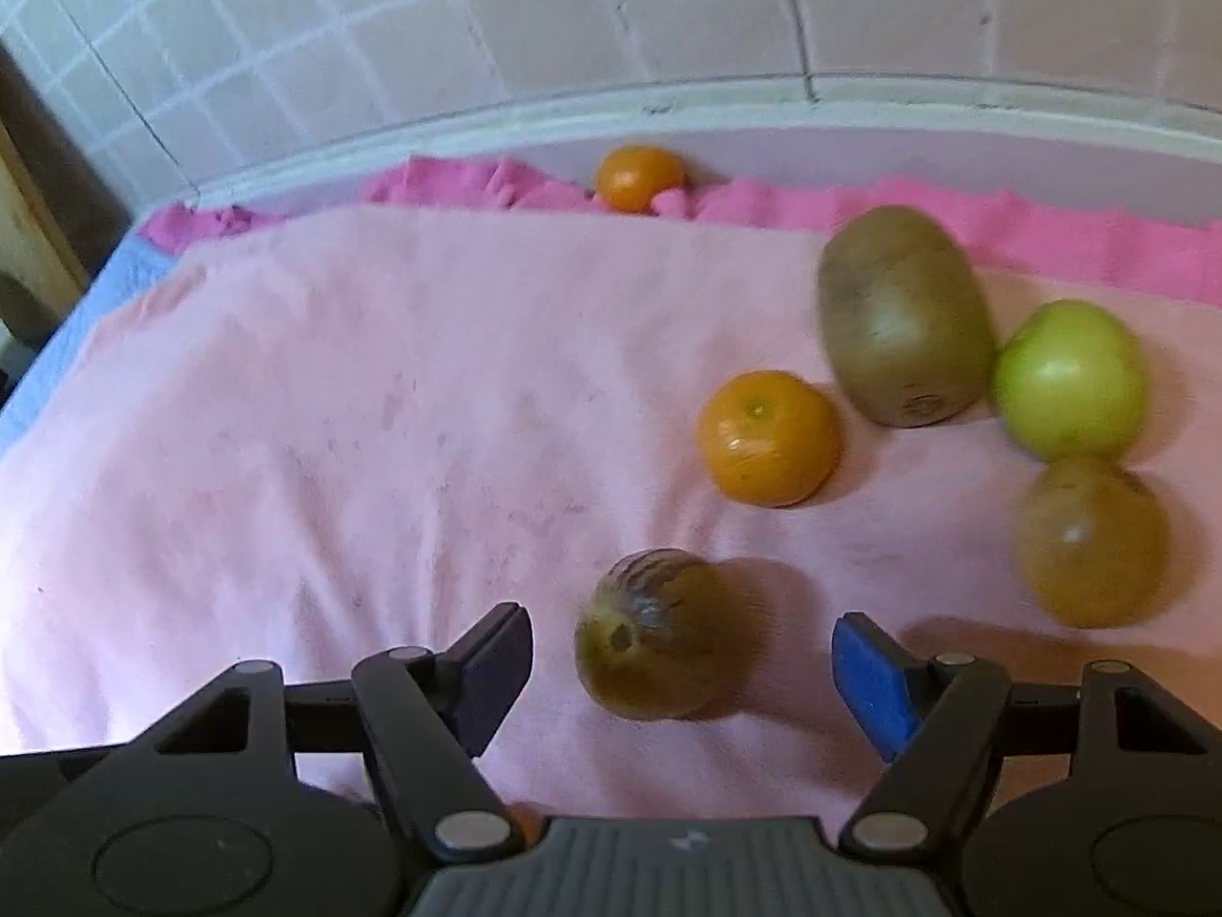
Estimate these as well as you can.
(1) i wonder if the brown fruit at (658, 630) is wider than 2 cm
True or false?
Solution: true
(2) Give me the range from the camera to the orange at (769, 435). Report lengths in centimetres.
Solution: 19.7 cm
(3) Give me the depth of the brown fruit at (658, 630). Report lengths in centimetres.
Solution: 16.7 cm
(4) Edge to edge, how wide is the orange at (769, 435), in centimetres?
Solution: 4.0 cm
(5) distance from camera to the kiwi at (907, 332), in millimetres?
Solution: 188 mm
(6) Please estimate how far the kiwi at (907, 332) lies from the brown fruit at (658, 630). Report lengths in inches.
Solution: 4.0 in
